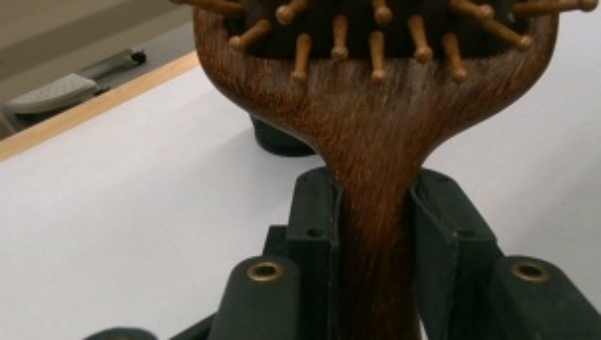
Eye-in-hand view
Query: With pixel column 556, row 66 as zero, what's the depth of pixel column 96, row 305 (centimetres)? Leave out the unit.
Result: -7.6
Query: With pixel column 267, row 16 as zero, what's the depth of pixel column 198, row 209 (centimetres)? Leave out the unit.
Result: 20.6
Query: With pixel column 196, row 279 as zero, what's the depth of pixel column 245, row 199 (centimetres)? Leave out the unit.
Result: 4.2
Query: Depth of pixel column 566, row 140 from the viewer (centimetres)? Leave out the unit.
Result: 26.0
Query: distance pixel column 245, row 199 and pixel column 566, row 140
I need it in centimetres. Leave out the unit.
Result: 20.8
